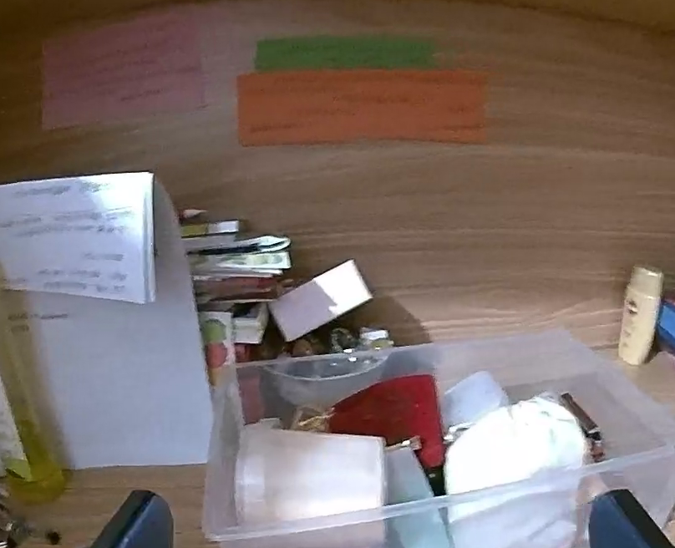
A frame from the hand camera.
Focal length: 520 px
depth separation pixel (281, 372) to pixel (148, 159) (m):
0.063
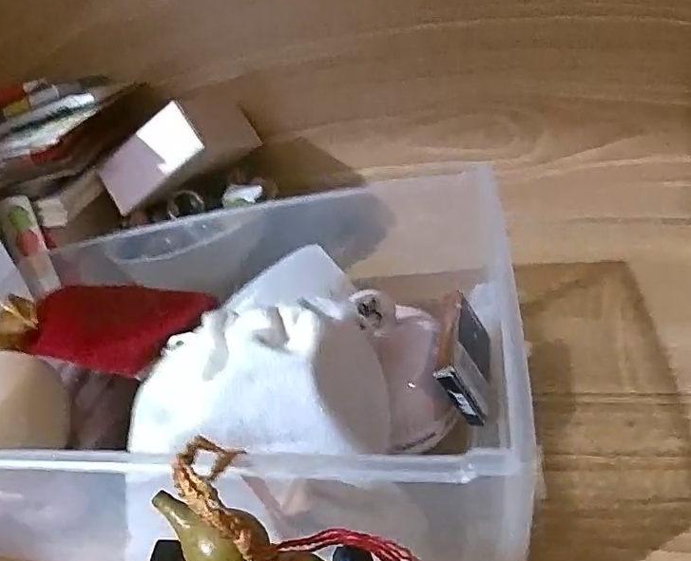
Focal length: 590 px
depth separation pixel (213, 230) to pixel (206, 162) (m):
0.049
